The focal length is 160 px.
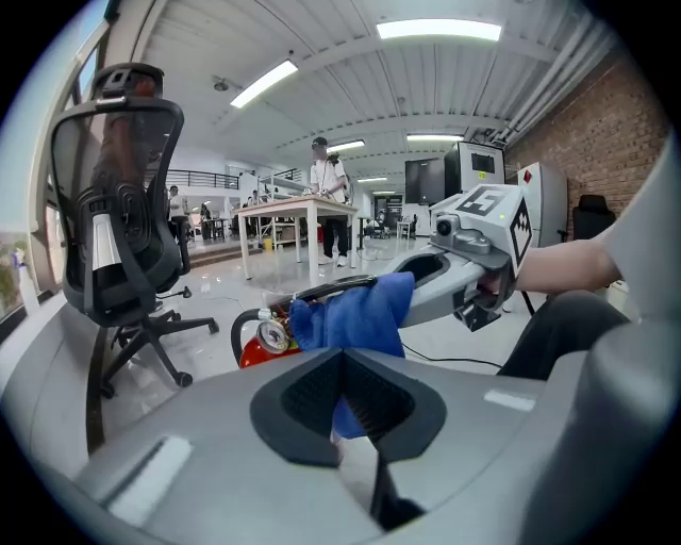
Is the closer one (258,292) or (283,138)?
(258,292)

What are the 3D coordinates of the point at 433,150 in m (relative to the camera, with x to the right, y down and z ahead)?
(2.661, -3.366, 3.523)

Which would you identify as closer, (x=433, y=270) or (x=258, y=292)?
(x=433, y=270)

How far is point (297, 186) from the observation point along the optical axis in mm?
4222

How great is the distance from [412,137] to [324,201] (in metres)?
3.14

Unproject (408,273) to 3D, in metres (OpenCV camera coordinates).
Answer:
(0.057, 0.003, 0.128)

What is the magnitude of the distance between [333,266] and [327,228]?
0.57 m

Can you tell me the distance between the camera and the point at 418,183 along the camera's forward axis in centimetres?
141.3

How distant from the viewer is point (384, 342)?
10.7cm

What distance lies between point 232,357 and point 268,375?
2.532 feet

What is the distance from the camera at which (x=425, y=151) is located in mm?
3672

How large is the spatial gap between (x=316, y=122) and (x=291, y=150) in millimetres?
1433

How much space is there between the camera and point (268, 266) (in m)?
2.18

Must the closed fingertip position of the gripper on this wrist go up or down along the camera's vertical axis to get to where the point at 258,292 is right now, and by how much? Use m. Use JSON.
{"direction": "down", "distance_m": 0.141}

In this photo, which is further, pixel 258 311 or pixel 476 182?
pixel 476 182

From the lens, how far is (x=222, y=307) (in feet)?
3.33

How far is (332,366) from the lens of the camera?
3.69 inches

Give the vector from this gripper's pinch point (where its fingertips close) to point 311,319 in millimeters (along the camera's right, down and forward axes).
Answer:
(-30, -13, 14)

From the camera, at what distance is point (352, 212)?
177.9 cm

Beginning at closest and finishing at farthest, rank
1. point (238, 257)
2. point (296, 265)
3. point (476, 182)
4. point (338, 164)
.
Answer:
1. point (476, 182)
2. point (338, 164)
3. point (296, 265)
4. point (238, 257)

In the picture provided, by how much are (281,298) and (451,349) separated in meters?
0.81

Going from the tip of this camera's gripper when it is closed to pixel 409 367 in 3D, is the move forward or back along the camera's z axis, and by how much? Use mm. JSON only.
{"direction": "back", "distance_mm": 40}

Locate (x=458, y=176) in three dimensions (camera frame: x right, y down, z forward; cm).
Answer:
(90.5, -71.5, 95.5)

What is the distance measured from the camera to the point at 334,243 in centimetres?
233.6

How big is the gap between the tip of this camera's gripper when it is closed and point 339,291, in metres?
0.04

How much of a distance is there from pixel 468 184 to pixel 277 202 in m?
1.49

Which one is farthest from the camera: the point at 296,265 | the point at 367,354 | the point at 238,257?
the point at 238,257
